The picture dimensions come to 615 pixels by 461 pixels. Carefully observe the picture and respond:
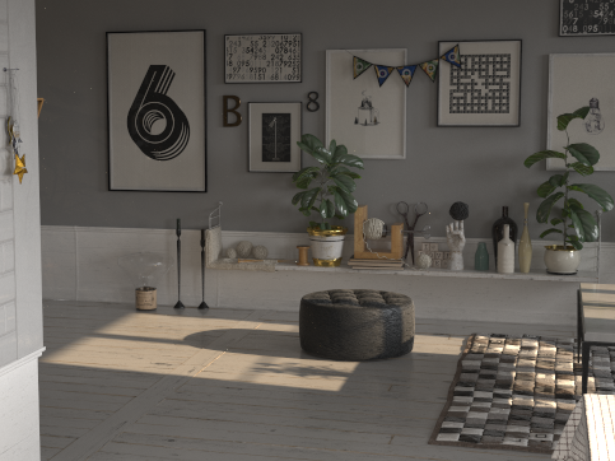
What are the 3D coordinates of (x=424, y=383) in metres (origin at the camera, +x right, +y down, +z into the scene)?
(0.66, 0.87, 6.46)

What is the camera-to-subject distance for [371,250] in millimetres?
8244

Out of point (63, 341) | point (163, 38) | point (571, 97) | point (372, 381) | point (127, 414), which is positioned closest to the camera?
point (127, 414)

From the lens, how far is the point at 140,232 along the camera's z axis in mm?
8747

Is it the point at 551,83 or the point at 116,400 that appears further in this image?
the point at 551,83

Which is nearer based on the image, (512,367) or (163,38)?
(512,367)

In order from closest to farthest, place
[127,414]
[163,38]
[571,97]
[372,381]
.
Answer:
[127,414] → [372,381] → [571,97] → [163,38]

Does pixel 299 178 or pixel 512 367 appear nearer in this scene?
pixel 512 367

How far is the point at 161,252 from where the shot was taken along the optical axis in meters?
8.74

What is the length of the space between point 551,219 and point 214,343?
8.23 ft

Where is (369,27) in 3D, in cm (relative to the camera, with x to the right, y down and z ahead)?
(44, -147, 820)

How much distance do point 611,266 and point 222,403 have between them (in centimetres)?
334

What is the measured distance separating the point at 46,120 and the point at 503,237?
12.0 feet

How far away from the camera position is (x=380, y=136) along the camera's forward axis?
826cm

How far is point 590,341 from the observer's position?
215 inches

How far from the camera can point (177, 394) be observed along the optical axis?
20.2ft

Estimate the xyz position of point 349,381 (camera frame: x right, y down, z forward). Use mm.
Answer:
(235, 863, 6498)

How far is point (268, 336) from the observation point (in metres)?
7.65

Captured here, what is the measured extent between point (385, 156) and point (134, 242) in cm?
209

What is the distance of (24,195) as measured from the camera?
4.41 metres

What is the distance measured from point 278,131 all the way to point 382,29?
3.48 feet

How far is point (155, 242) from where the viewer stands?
28.7ft

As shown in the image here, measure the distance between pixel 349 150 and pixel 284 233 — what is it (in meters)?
0.79
